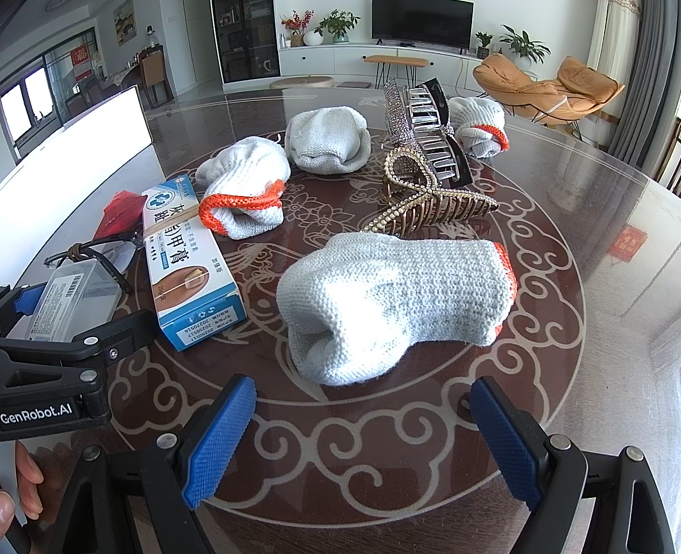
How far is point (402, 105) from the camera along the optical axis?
0.551ft

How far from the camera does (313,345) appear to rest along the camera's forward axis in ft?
0.323

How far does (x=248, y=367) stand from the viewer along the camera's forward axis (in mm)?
117

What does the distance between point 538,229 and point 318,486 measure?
0.638 feet

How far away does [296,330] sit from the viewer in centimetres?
10.2

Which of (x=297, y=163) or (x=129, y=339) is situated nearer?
(x=129, y=339)

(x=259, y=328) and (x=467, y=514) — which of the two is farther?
(x=259, y=328)

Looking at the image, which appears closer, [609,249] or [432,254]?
[432,254]

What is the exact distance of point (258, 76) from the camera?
2.465 metres

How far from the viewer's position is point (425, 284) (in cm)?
9.4

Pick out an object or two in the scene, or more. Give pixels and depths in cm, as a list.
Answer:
- rolled glove (392, 300): 9.3 cm

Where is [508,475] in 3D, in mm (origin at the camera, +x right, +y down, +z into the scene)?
(46, 55, 59)

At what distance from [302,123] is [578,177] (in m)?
0.275

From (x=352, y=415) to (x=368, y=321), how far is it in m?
0.042

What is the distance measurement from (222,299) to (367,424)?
75 mm

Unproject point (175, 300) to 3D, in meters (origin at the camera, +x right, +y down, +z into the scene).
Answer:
(-0.071, 0.009, 0.113)

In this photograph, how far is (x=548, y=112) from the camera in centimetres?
100.9

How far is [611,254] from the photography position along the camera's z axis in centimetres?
15.0
